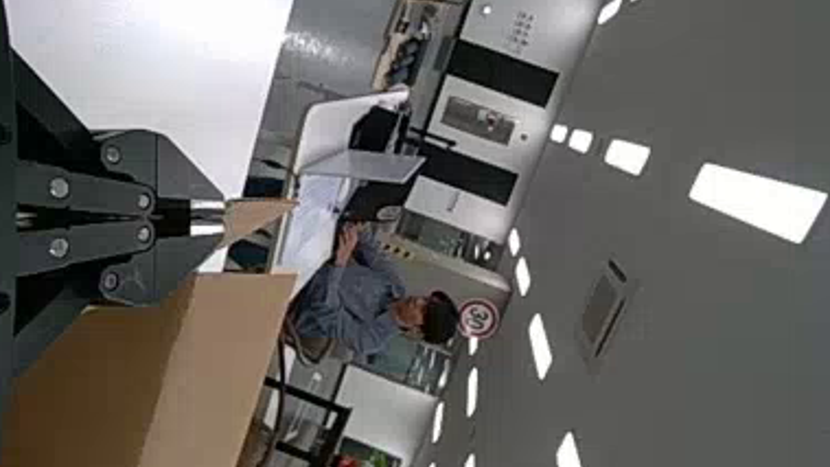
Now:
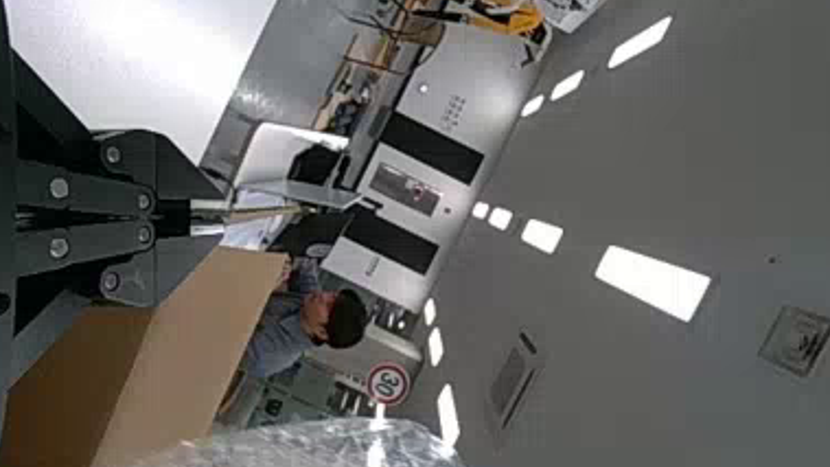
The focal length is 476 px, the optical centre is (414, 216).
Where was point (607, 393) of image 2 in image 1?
[706, 321]
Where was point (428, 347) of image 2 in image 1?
[515, 277]
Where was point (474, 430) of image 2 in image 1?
[566, 358]
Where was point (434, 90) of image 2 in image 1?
[499, 11]
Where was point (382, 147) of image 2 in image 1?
[449, 80]
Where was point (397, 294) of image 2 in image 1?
[480, 227]
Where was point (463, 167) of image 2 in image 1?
[537, 90]
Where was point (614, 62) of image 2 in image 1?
out of view
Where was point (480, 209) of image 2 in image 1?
[558, 132]
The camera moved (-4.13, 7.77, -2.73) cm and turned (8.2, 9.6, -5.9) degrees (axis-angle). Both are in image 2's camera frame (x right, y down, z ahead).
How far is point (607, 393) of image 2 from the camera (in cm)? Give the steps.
In image 1: (706, 321)
Lens distortion: small
With the camera's turn undone = (706, 321) rotated by (-8.2, -9.6, 5.9) degrees = (601, 408)
Disparity in y = 408 - 393 = 15 px
Pixels from centre = 408 - 216 = 192 px
Depth = (focal length * move down - pixels from centre * move ahead) / disparity = (476 * 7.77 - 192 * (-2.73)) / 15 = (3698.52 - (-524.16)) / 15 = 4222.68 / 15 = 281.5 cm
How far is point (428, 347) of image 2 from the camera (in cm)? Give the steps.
In image 1: (515, 277)
Lens distortion: small
With the camera's turn undone = (515, 277) rotated by (-8.2, -9.6, 5.9) degrees = (425, 352)
Disparity in y = 352 - 347 = 5 px, too small to triangulate
Depth: about 796.7 cm
